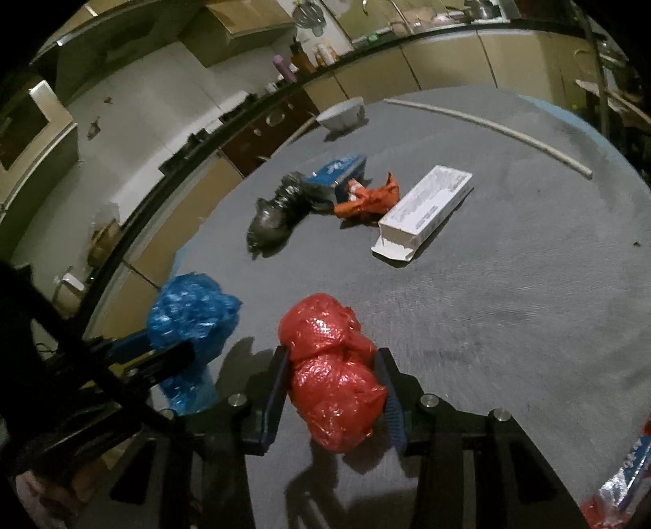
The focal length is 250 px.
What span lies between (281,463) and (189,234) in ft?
1.979

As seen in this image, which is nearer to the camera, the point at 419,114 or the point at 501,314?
the point at 501,314

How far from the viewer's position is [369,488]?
11.1 centimetres

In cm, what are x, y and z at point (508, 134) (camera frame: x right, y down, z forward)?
(23.8, -20.0, 22.0)

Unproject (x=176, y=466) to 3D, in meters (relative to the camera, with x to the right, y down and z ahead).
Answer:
(-0.043, 0.052, 0.047)

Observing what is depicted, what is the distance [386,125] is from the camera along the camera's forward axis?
398mm

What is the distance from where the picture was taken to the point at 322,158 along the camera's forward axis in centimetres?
43.2

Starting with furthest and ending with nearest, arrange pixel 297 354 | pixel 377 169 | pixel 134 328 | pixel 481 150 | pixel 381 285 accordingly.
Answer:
1. pixel 134 328
2. pixel 377 169
3. pixel 481 150
4. pixel 381 285
5. pixel 297 354

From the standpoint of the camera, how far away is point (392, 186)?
9.02 inches

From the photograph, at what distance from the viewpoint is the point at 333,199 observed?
27.4cm

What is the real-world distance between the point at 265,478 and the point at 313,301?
0.484 feet

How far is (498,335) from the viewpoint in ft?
0.415

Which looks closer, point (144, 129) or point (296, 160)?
point (296, 160)

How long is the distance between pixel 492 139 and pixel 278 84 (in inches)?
63.02

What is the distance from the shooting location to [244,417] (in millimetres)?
70

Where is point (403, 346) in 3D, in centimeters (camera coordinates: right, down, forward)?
(5.0, 4.1, 15.9)

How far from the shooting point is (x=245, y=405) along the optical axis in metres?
0.071

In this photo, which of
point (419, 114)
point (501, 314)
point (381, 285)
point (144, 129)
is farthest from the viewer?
point (144, 129)

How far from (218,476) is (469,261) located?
7.58 inches

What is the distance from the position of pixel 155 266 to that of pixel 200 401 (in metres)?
0.497

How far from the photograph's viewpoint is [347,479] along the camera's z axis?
0.121m

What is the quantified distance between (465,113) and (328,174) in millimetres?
277

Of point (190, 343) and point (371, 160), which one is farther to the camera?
point (371, 160)
